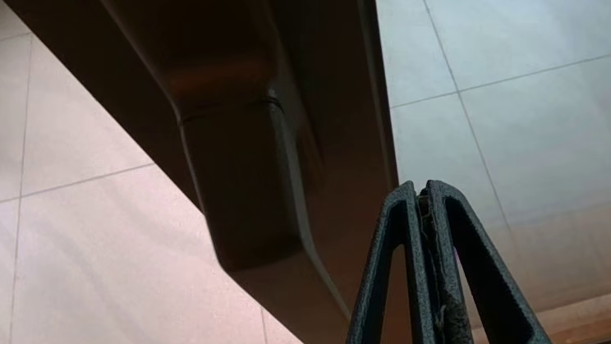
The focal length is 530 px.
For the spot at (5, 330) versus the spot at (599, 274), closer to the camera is the spot at (599, 274).
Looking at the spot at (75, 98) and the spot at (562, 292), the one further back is the spot at (75, 98).
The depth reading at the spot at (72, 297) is 1.26m.
